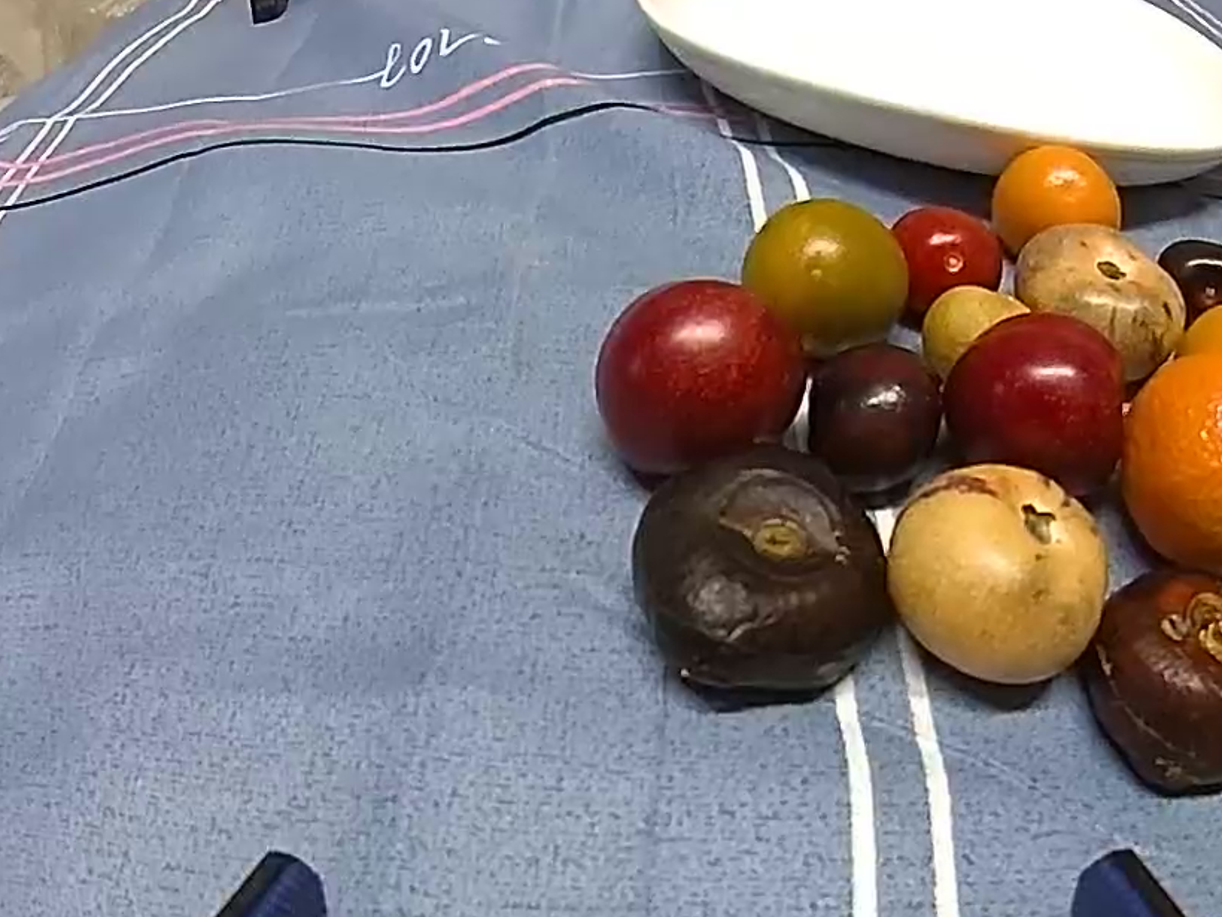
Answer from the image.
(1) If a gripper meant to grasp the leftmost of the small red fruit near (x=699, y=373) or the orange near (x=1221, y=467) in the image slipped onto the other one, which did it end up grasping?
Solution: The orange
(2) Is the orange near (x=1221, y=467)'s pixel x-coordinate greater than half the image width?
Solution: Yes
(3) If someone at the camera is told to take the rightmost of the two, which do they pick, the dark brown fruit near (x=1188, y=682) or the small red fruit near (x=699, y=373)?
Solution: The dark brown fruit
